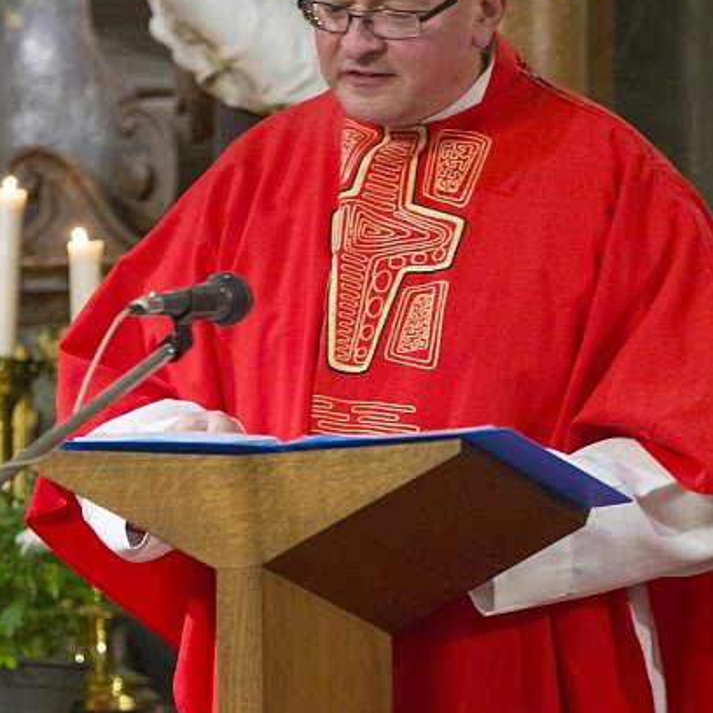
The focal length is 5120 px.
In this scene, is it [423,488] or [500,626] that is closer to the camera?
[423,488]

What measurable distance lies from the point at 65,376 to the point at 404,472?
5.19 feet

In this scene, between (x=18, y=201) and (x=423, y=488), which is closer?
(x=423, y=488)

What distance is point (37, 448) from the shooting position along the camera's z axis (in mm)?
5023

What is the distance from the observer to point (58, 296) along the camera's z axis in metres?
11.1

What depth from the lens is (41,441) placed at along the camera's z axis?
5.09 m

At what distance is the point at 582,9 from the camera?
949 centimetres

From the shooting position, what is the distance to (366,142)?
656 cm

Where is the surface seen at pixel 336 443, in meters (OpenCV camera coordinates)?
(-0.02, 0.08, 4.91)

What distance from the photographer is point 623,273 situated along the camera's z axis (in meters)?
6.11

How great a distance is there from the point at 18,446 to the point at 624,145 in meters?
4.79

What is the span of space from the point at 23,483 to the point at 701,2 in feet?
5.84

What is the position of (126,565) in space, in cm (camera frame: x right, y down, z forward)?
(-29, 26, 637)

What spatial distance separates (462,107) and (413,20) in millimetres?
533

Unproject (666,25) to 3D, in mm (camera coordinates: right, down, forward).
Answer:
(630, -673, 10391)

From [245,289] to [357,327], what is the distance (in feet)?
2.98

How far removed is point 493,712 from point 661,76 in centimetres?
462

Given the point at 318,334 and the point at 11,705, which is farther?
the point at 11,705

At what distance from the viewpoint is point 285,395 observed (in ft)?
20.3

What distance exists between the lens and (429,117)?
21.2ft

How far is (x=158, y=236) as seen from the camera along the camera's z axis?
22.0 ft

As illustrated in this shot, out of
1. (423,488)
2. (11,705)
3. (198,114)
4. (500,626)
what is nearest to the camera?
(423,488)

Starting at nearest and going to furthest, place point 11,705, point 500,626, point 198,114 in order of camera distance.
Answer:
point 500,626 < point 11,705 < point 198,114
